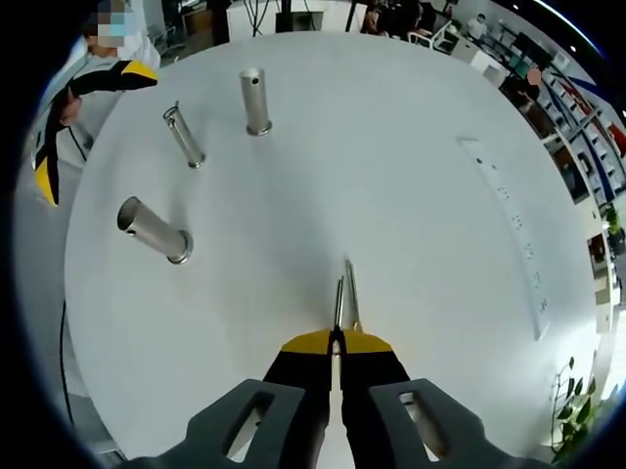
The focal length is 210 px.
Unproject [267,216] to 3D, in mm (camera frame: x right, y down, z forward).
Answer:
(-43, -16, 149)

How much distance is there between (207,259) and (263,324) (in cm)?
6.2

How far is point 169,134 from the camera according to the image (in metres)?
0.168

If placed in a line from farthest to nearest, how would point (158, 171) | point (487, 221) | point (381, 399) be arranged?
point (487, 221) → point (158, 171) → point (381, 399)

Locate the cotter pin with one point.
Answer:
(342,290)

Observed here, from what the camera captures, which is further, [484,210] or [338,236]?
[484,210]

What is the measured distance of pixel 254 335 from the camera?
0.399ft

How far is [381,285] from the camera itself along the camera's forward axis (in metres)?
0.142

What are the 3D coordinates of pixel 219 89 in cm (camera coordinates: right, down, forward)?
(-14.4, -20.2, 20.0)

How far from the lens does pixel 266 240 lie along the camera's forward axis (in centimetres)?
14.3

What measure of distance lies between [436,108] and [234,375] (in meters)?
0.389

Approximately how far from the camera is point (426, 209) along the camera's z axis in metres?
0.168

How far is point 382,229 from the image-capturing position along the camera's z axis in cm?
15.7

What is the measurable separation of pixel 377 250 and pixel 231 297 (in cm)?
10.9

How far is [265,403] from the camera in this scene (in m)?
0.048

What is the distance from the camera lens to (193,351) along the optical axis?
11.0 cm

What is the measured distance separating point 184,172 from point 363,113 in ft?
0.645

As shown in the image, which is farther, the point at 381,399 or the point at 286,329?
the point at 286,329
